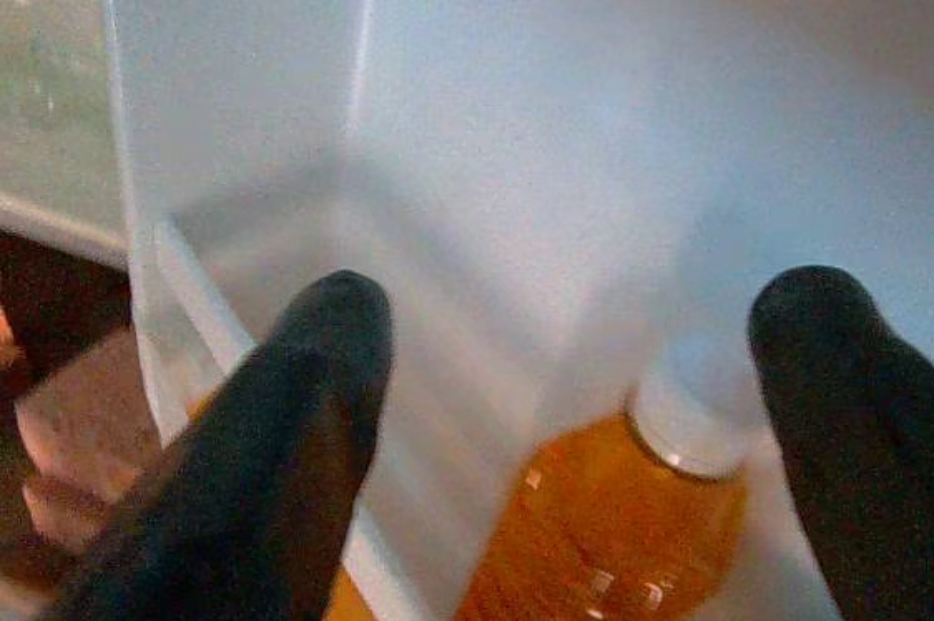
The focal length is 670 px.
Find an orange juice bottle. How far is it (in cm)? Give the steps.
Location: (607, 548)
Opposite edges: (547, 442), (694, 607)
Size in pixels = sqrt((694 - 547)^2 + (607 - 442)^2) = 221 px
Physical size: about 5.2 cm
Distance from the camera = focal length * physical size / size in pixels = 670 * 5.2 / 221 = 15.8 cm
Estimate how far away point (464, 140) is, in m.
0.227
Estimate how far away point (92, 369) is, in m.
0.443
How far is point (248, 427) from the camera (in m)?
0.064
